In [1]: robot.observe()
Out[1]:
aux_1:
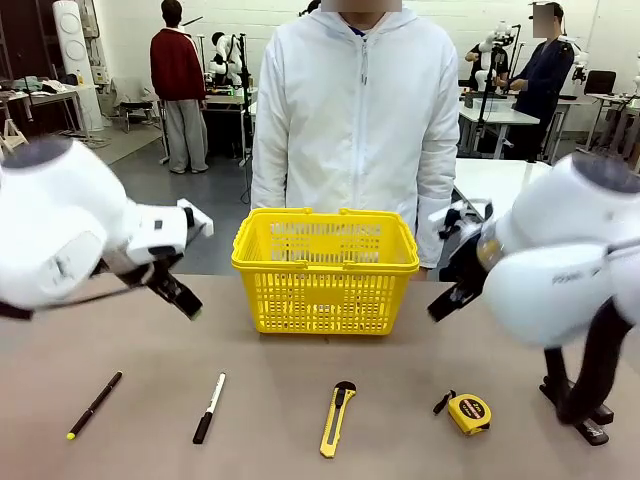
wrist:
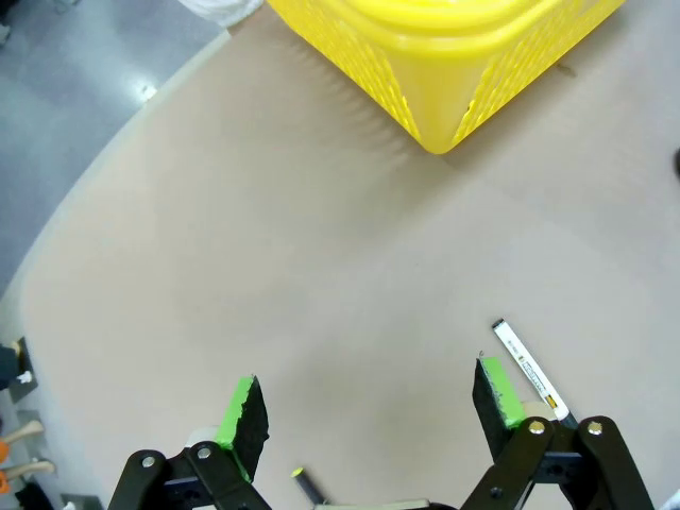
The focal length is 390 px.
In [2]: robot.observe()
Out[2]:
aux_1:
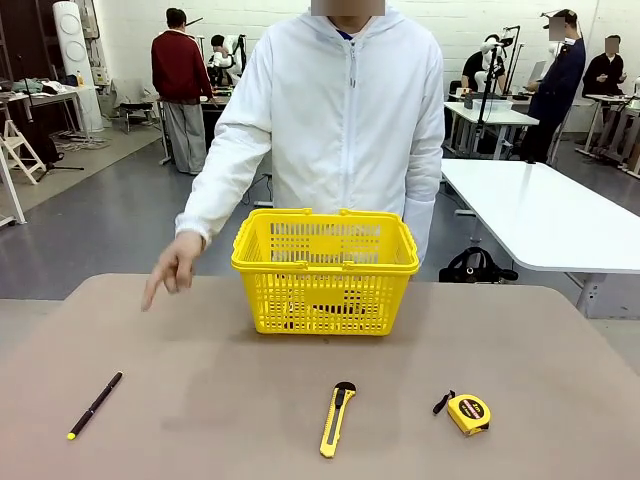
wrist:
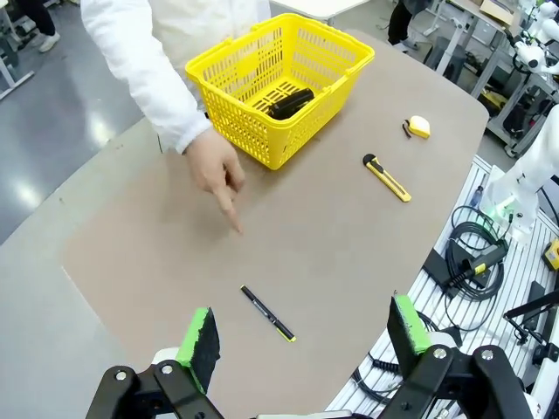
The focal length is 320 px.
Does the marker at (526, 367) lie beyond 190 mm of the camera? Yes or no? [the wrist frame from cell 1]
yes
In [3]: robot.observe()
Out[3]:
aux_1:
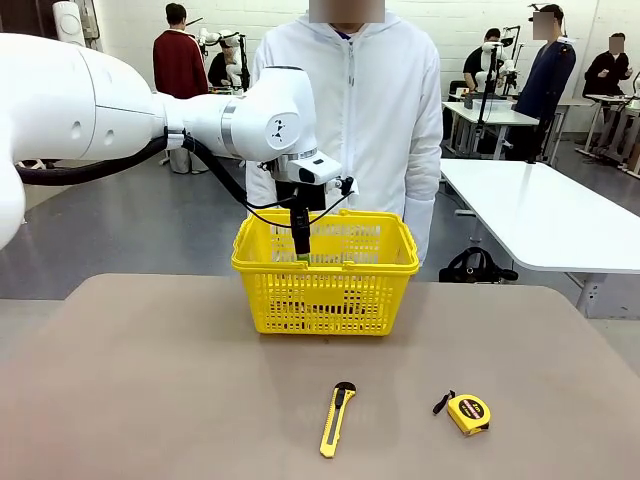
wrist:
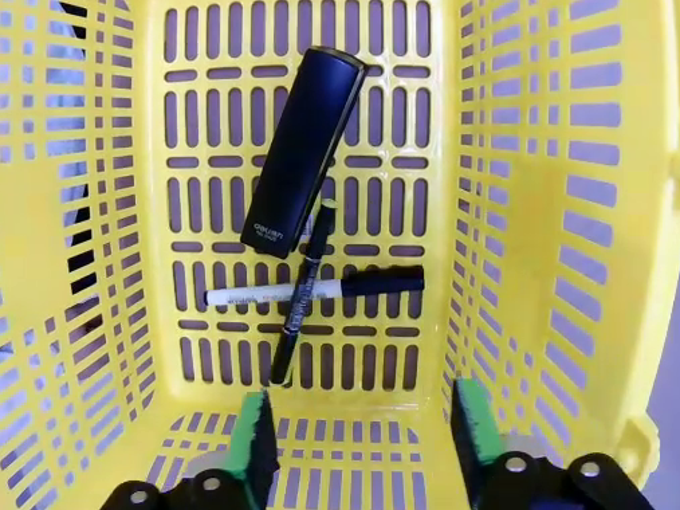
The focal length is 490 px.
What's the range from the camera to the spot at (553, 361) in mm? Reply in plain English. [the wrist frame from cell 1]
The distance from the camera to the spot at (553, 361) is 236 mm.
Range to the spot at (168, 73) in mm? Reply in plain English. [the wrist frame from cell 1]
The distance between the camera and the spot at (168, 73) comes out to 1491 mm.
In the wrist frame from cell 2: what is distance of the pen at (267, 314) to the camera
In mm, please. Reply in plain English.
The distance between the camera and the pen at (267, 314) comes out to 530 mm.
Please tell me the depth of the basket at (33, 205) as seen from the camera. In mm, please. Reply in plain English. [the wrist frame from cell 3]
The distance from the camera to the basket at (33, 205) is 189 mm.
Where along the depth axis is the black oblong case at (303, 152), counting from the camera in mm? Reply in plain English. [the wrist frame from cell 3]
The black oblong case at (303, 152) is at a depth of 235 mm.
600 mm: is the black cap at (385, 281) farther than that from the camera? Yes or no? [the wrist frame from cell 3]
no
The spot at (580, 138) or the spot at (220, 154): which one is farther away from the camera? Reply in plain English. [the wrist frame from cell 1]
Of the spot at (580, 138) and the spot at (220, 154), the camera is farther from the spot at (220, 154).
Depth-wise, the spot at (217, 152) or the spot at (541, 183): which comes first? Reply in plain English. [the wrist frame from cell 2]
Out of the spot at (217, 152) and the spot at (541, 183), closest to the camera is the spot at (217, 152).
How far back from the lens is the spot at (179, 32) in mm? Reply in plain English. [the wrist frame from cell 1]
The distance from the camera to the spot at (179, 32) is 1524 mm.
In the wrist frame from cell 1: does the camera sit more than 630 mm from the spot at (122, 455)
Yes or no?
no
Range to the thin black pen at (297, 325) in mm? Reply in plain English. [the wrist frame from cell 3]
Along the camera's viewing axis, the thin black pen at (297, 325) is 287 mm out.
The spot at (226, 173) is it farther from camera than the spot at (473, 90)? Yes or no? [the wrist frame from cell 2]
no
